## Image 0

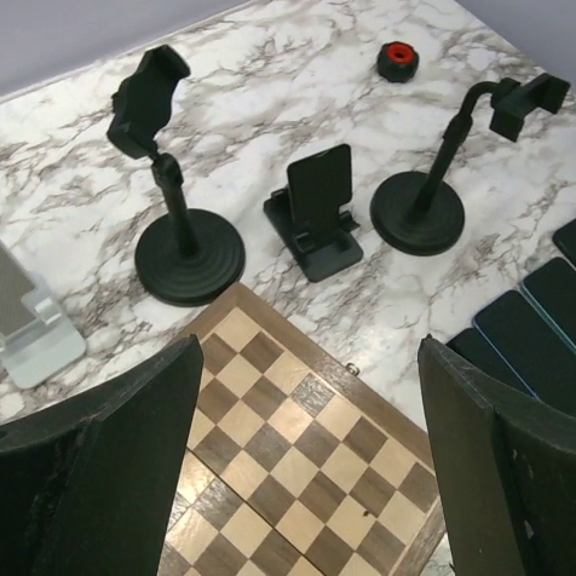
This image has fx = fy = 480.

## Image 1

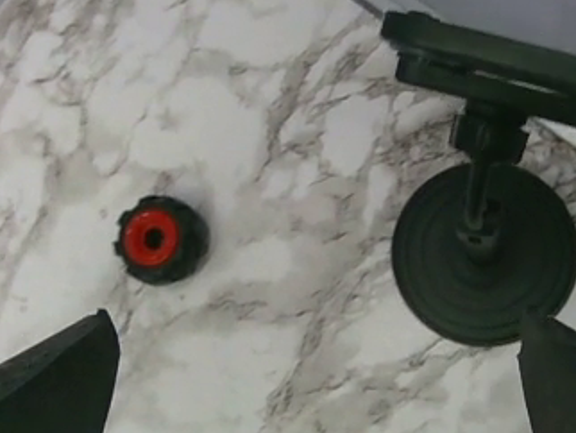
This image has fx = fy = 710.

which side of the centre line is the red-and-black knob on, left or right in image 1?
Left.
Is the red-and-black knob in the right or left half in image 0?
Right.
